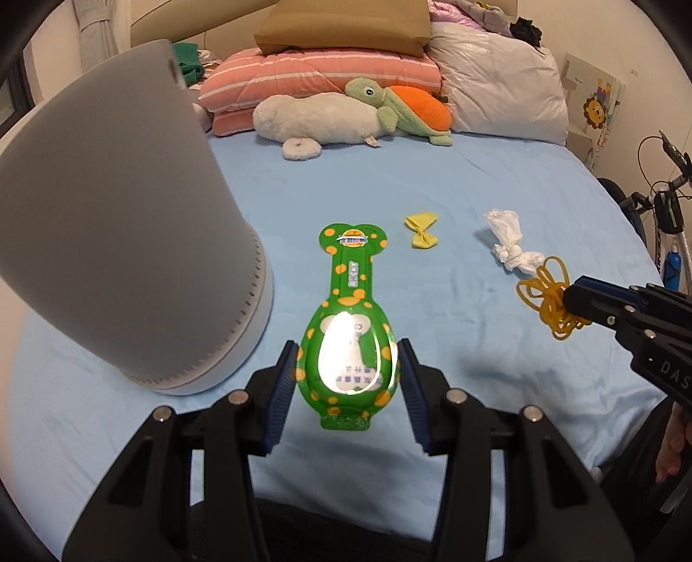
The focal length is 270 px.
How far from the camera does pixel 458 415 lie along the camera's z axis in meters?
0.068

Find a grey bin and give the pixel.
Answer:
(117, 242)

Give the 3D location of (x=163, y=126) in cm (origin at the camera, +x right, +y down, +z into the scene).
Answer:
(-10.9, -9.2, 10.9)

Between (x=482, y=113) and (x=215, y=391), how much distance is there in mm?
737

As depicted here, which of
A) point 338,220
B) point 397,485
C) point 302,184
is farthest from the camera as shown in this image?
point 302,184

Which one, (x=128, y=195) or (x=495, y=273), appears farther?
(x=495, y=273)

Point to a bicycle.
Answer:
(666, 208)

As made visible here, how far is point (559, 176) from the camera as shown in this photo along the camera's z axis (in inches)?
18.18

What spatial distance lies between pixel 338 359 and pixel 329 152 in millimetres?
476

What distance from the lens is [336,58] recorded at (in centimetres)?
45.1

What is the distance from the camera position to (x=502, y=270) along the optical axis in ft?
1.032

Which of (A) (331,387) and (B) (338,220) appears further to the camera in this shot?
(B) (338,220)

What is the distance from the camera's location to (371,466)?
199 mm

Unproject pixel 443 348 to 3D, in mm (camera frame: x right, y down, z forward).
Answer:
(102, 71, 262)

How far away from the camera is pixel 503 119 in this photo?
0.488m

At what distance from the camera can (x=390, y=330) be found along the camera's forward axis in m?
0.120

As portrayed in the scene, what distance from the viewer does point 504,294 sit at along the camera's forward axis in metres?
0.294

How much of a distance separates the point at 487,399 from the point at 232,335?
26.0cm

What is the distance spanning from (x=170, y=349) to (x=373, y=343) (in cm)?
17.0
